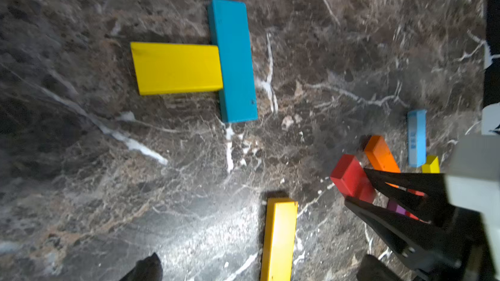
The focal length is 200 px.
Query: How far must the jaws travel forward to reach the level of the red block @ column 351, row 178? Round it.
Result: around 10 centimetres
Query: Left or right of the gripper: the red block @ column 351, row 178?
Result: right
